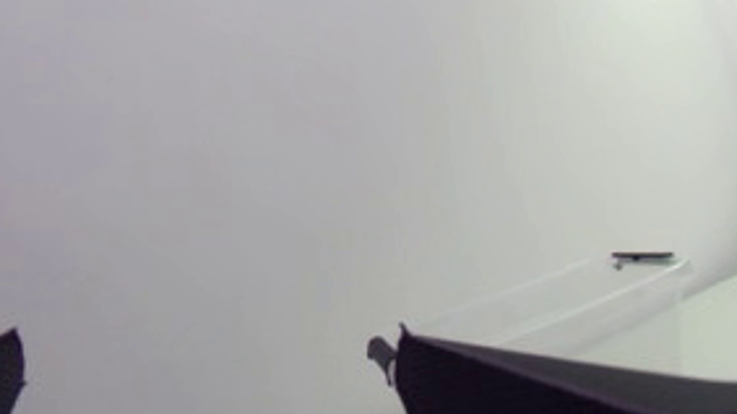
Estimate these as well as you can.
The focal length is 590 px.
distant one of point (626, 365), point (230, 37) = point (230, 37)
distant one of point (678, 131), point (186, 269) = point (678, 131)
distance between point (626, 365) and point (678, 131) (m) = 0.690
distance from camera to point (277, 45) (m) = 0.803
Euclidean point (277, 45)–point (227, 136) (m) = 0.149
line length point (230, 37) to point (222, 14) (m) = 0.037
